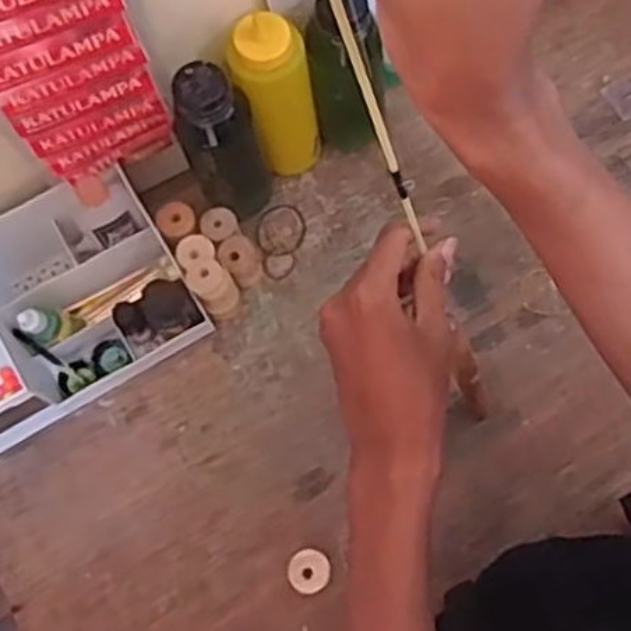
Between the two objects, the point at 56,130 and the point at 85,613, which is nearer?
the point at 56,130

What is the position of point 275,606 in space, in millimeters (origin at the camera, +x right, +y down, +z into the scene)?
(-29, 232, 712)

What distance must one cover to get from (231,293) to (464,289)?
205 millimetres

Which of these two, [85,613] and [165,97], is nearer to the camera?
[165,97]

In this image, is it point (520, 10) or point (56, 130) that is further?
point (56, 130)

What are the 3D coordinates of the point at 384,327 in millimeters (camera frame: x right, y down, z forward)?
(38, 6, 469)

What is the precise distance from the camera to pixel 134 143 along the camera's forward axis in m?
0.715

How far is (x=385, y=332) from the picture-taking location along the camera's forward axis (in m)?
0.469

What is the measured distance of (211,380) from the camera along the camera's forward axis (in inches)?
30.62

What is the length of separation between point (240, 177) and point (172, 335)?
0.488 ft

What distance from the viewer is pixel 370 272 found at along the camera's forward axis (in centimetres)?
47.1

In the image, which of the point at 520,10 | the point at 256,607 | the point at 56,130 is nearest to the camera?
the point at 520,10

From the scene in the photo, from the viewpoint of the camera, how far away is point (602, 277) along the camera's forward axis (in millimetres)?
359

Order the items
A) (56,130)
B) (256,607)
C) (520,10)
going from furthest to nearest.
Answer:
(256,607)
(56,130)
(520,10)

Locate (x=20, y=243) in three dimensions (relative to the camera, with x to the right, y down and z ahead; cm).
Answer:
(-25.9, -6.5, 80.4)

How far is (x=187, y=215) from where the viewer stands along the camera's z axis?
76.5 centimetres

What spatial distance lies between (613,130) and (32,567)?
643mm

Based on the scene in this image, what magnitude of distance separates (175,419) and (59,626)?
183 millimetres

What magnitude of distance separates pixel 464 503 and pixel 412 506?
0.905ft

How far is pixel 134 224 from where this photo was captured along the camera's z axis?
2.407 feet

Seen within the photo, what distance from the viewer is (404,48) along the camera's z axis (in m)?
0.303

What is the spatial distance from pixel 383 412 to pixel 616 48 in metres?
0.537

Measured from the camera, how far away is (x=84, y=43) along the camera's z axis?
565 mm
